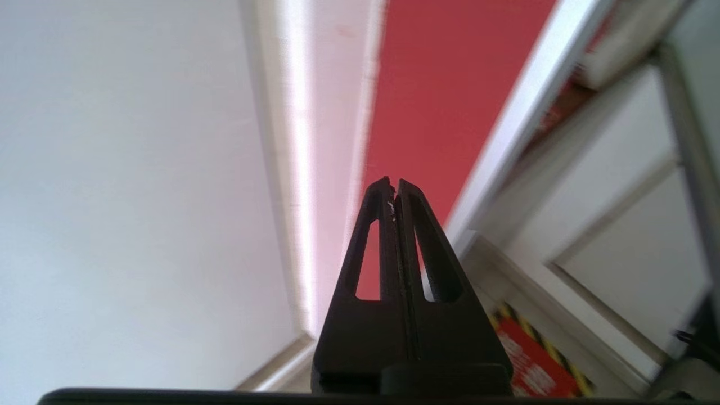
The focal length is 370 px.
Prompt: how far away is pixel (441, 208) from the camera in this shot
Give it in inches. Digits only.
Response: 19.4

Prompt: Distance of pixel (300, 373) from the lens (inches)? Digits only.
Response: 42.6

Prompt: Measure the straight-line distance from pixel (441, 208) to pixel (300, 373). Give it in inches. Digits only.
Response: 32.3

